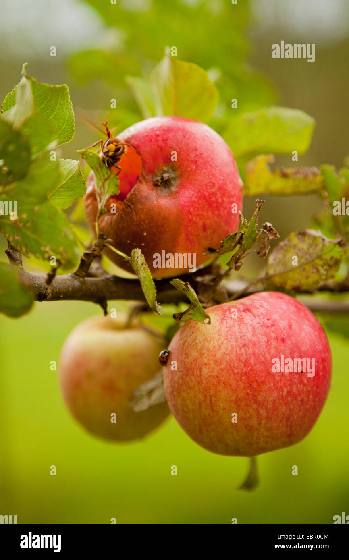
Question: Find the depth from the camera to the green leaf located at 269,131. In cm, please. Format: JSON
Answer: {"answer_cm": 31}

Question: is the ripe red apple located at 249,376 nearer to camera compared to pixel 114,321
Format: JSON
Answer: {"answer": true}

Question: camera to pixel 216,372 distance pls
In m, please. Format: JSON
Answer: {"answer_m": 0.23}

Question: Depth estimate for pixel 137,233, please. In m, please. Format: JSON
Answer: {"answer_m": 0.24}

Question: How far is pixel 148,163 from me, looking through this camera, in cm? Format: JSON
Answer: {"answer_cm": 25}

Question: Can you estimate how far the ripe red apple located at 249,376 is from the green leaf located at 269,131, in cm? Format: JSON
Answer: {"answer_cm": 14}

